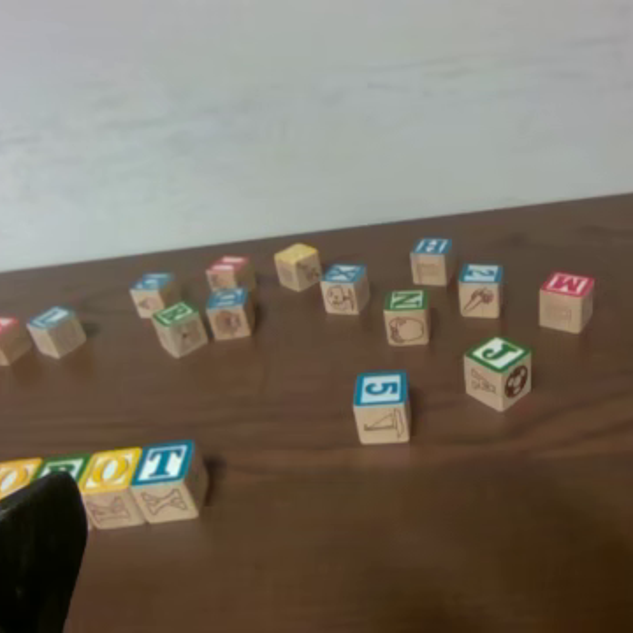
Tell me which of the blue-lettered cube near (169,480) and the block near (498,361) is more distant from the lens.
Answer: block
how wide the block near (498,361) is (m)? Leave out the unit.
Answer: 0.039
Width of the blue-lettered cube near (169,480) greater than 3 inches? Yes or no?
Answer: no
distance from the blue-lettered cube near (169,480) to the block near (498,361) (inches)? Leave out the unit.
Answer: 7.7
